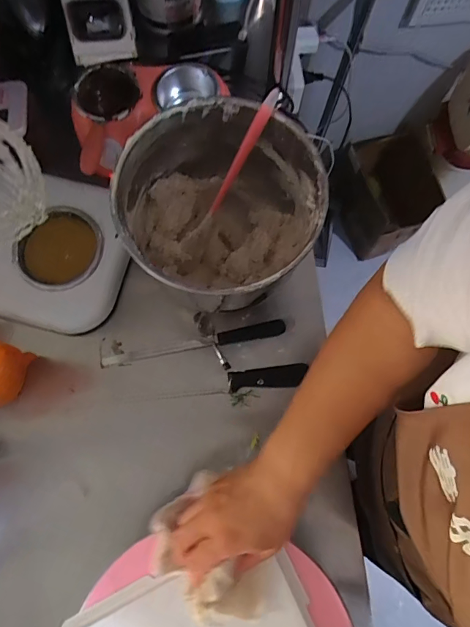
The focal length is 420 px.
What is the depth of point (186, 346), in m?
0.611
